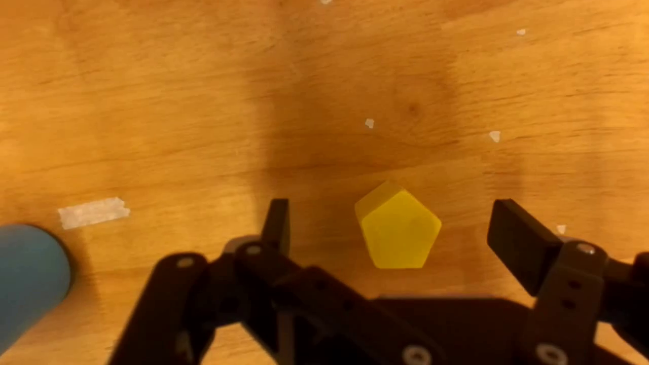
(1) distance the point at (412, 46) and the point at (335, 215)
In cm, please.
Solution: 10.5
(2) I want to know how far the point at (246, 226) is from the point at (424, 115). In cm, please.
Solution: 12.2
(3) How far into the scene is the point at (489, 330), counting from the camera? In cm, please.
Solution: 8.4
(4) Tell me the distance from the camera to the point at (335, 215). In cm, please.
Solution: 22.0
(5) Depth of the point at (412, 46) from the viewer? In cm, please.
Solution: 20.8
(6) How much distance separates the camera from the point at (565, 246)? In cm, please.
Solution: 11.8
